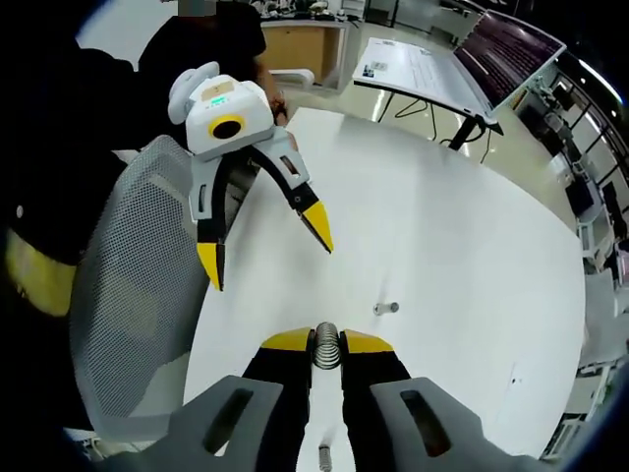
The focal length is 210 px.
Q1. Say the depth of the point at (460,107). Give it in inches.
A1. about 9.1 inches

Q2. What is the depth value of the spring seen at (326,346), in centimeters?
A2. about 10.4 centimeters

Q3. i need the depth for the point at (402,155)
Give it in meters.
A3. about 0.360 meters

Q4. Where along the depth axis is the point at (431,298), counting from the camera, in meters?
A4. about 0.266 meters

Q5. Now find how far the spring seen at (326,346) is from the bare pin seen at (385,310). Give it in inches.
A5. about 5.5 inches

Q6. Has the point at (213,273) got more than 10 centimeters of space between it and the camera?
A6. yes

